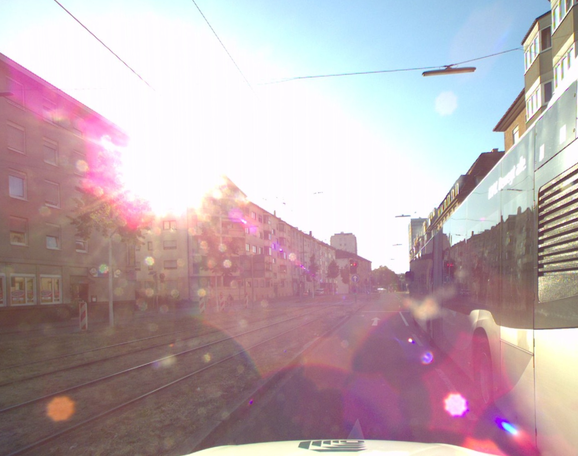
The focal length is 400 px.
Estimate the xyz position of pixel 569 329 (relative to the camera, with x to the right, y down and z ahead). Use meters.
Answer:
(1.67, 0.59, 2.20)

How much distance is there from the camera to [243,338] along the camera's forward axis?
12.4 meters

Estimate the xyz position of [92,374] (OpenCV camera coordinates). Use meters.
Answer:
(-3.67, 2.76, 7.66)

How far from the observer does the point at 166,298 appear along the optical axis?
53730 mm

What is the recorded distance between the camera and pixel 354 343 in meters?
10.4

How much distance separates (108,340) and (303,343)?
278 inches

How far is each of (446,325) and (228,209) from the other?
53.9 meters

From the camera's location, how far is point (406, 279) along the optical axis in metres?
18.8

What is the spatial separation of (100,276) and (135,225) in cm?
1653

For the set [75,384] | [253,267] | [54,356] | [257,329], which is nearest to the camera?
[75,384]

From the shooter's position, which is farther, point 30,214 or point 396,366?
point 30,214

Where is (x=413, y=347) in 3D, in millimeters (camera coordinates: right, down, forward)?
(3193, 3010, 9713)

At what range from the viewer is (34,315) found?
25.6 metres

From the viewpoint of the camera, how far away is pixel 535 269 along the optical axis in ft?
9.09

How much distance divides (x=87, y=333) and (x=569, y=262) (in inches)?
637

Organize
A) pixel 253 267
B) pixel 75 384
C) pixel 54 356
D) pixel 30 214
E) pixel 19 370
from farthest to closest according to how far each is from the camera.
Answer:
pixel 253 267 > pixel 30 214 > pixel 54 356 > pixel 19 370 > pixel 75 384

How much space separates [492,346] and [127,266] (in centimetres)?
3448

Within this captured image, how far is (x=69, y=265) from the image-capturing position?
28.7 metres

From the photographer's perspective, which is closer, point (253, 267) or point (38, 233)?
point (38, 233)

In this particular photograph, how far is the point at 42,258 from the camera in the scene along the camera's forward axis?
26.7m

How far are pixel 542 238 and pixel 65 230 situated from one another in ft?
101

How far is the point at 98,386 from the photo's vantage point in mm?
6563
